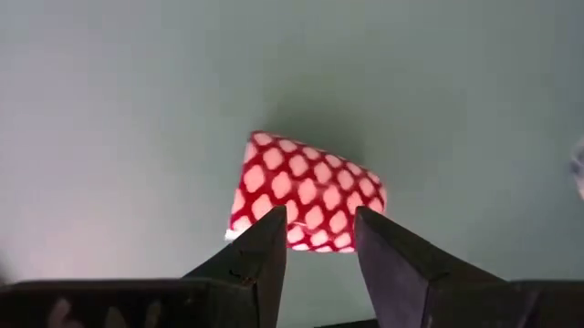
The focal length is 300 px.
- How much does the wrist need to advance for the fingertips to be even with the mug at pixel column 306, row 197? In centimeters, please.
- approx. 7.6 cm
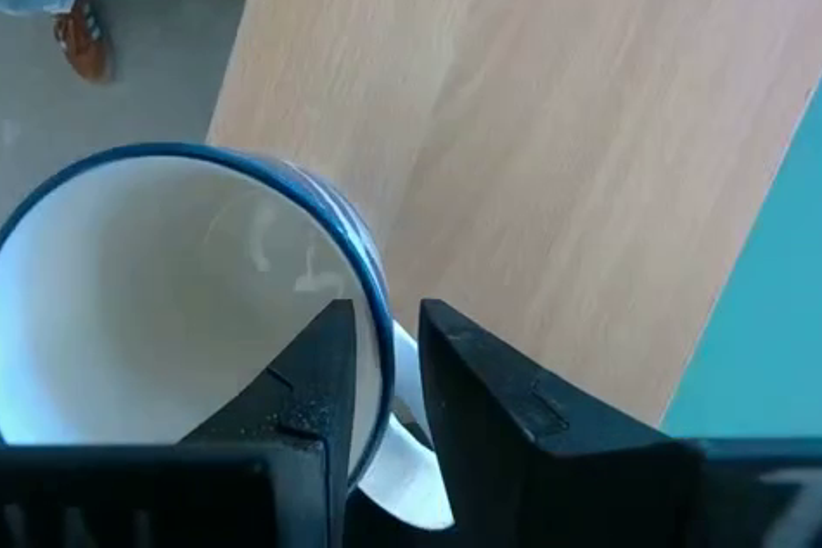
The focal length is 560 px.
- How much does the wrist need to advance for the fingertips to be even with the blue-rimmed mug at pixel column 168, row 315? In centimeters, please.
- approx. 3.1 cm
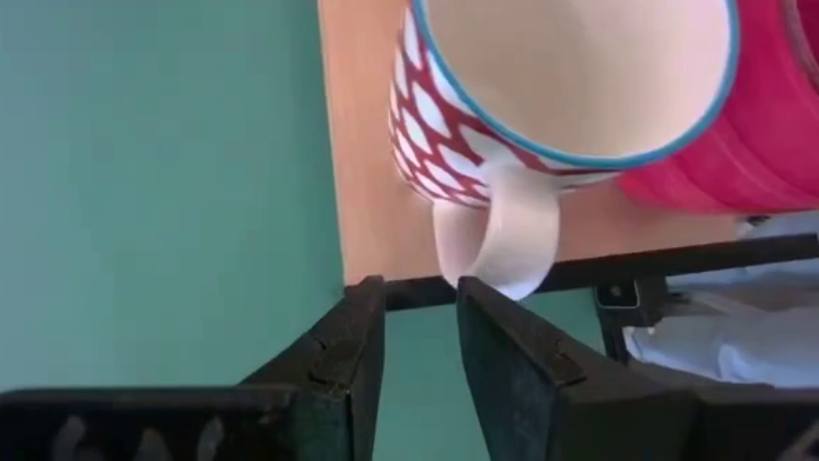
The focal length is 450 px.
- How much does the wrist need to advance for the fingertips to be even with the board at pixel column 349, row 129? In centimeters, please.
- approx. 11.3 cm
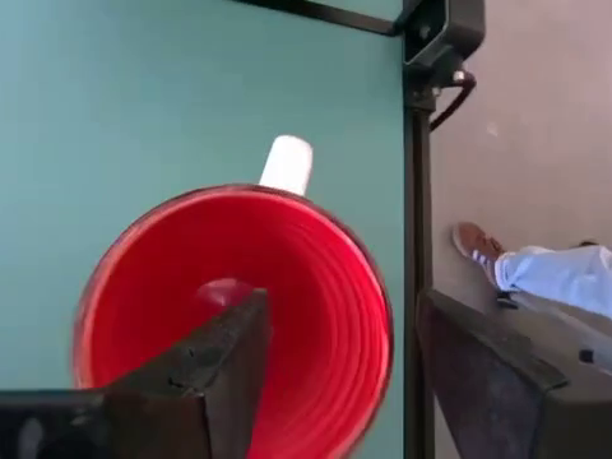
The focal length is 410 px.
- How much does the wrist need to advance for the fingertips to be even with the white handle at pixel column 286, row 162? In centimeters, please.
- approx. 13.9 cm
